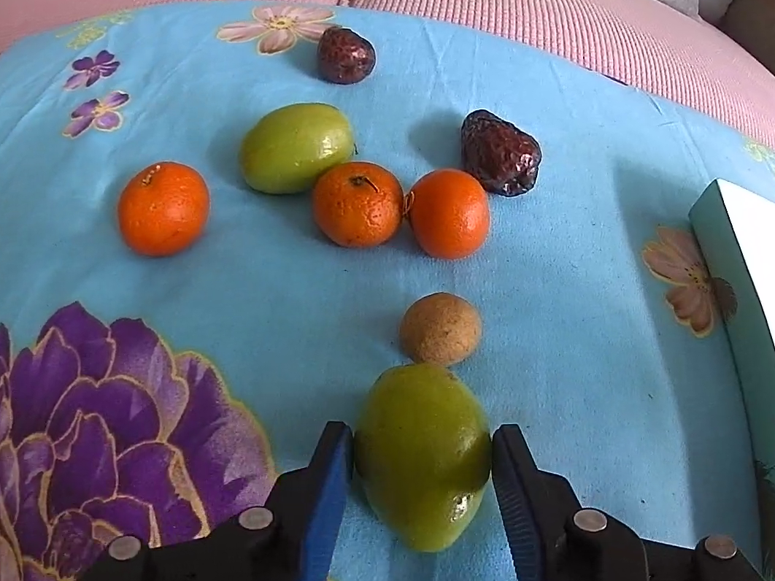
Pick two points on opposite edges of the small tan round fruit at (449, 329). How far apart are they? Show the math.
Real size ≈ 2.7 cm
Opposite edges: (401, 323), (481, 334)
Size in the image = √((481 − 401)² + (334 − 323)²) = 81 px
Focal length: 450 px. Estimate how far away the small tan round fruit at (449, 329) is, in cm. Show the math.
Distance = focal length × real size ÷ size in the image = 450 × 2.7 ÷ 81 = 15.0 cm
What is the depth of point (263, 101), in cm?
21.2
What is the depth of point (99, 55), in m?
0.21
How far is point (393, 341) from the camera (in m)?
0.16
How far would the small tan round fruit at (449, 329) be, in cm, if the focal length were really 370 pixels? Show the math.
Distance = focal length × real size ÷ size in the image = 370 × 2.7 ÷ 81 = 12.3 cm
